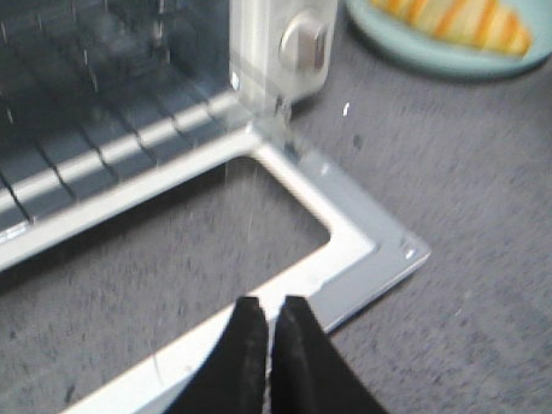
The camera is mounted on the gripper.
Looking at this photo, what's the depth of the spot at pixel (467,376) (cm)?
Estimated at 31.8cm.

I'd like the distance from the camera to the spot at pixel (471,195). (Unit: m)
0.411m.

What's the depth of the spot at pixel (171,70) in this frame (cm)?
It's roughly 43.5cm from the lens.

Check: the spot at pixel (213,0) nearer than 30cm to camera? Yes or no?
no

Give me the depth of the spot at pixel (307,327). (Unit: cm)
9.8cm, roughly.

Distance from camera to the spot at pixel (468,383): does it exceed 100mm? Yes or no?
yes

